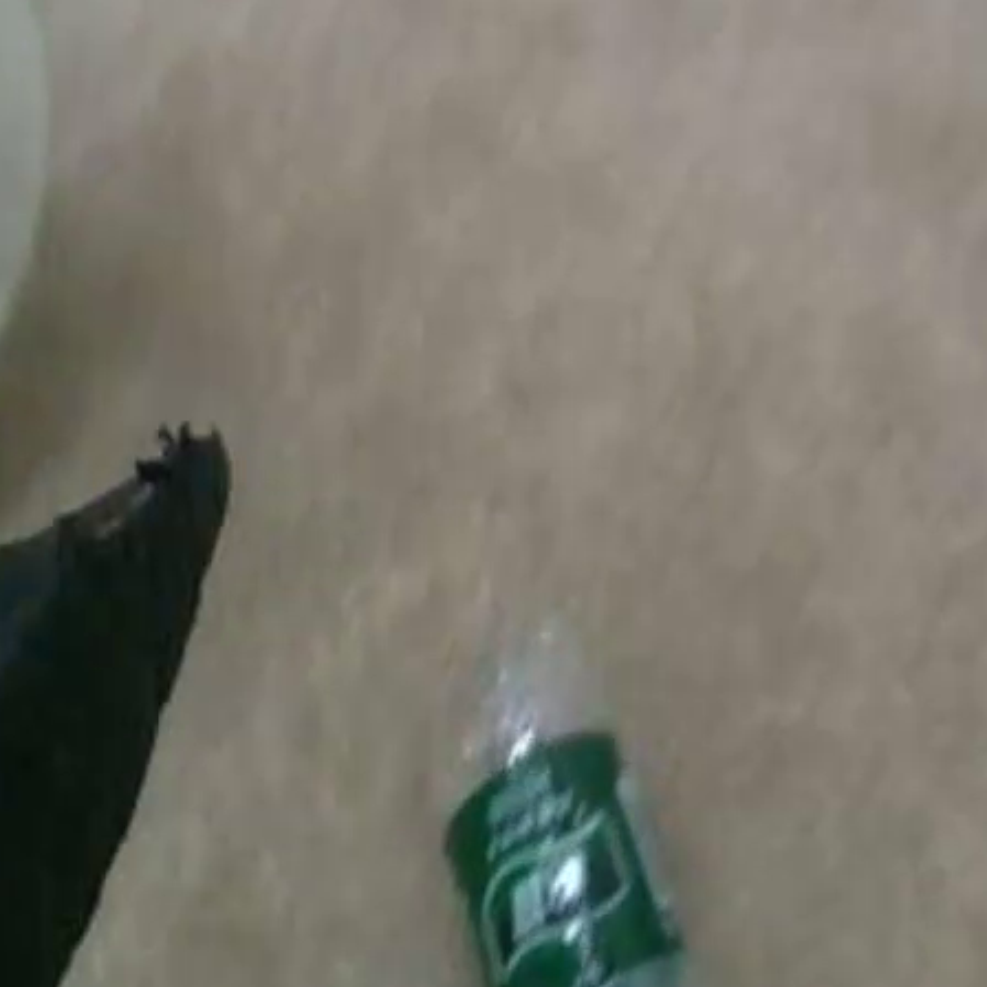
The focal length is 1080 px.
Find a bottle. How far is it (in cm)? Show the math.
Position in the image: (565, 902)
Opposite edges: (472, 934), (664, 886)
Span in the image = √((664 - 472)² + (934 - 886)²) = 198 px
Physical span ≈ 5.5 cm
Depth = focal length × physical span / span in the image = 1080 × 5.5 / 198 = 30.0 cm
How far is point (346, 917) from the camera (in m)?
0.344
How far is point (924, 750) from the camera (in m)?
0.375
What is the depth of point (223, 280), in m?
0.468
